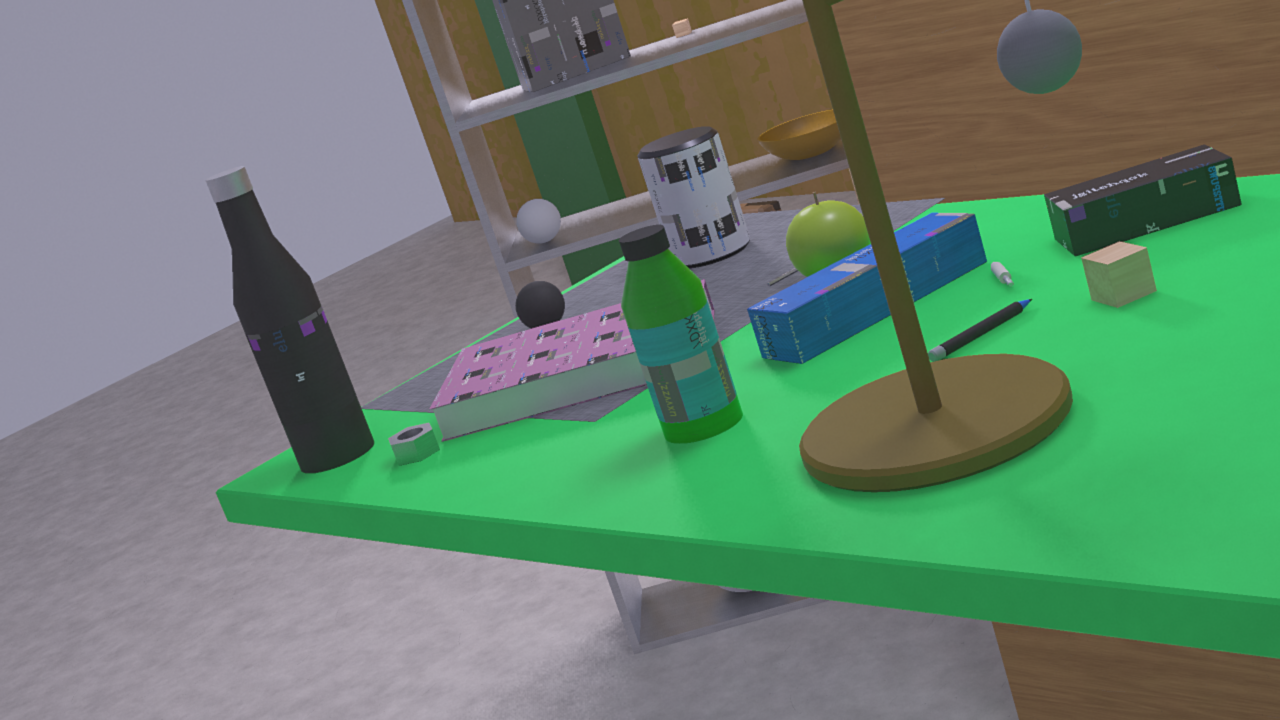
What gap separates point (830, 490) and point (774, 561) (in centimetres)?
6.5

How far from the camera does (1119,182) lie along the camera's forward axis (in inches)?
45.74

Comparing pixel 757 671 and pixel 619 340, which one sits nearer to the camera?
pixel 619 340

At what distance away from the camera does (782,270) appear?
135.7 cm

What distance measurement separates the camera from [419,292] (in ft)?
18.429

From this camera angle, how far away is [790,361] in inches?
44.54

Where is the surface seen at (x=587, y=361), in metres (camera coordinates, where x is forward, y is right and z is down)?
(1.189, -0.038, 0.001)

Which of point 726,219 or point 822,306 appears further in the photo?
point 726,219

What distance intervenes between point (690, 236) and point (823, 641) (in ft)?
3.861

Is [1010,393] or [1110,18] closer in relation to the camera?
[1010,393]

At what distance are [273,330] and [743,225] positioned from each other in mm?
454

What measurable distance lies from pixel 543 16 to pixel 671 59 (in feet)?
0.694

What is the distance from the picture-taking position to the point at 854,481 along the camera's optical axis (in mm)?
890

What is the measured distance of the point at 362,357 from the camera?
5007 millimetres

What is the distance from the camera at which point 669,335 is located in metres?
1.024

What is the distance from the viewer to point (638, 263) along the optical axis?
40.36 inches

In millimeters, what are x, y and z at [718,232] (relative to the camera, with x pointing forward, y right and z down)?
(1437, 69, -112)
